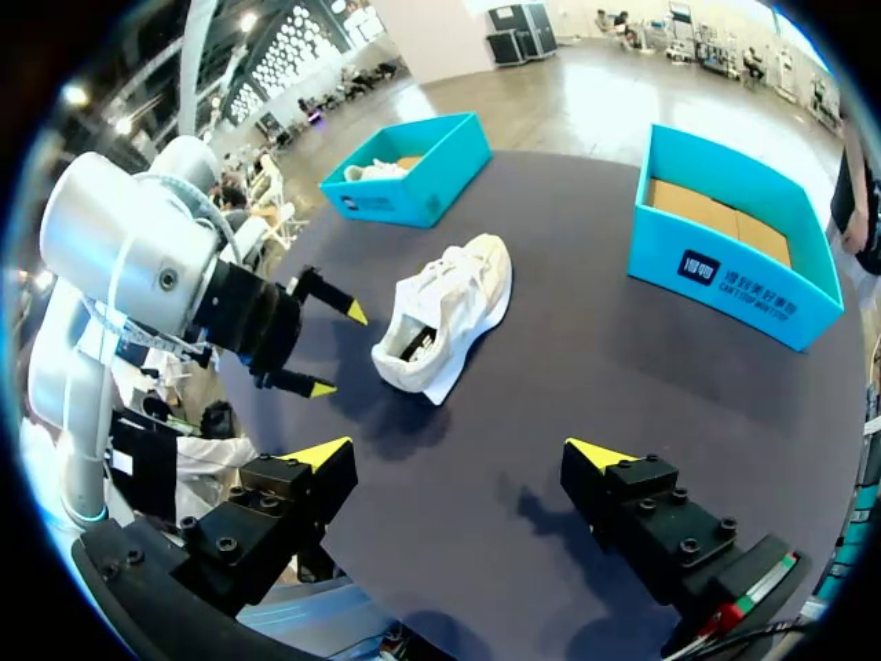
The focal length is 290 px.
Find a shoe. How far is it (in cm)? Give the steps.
Pixel: (457, 299)
Edges: (404, 281), (478, 335)
Size in pixels = sqrt((478 - 404)^2 + (335 - 281)^2) = 92 px
Real size: about 12.9 cm
Distance = focal length * real size / size in pixels = 290 * 12.9 / 92 = 40.7 cm
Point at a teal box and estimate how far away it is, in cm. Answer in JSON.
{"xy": [450, 143], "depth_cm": 53.5}
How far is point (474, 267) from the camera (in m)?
0.395
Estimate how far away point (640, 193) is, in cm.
28.6
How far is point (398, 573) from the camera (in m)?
0.315
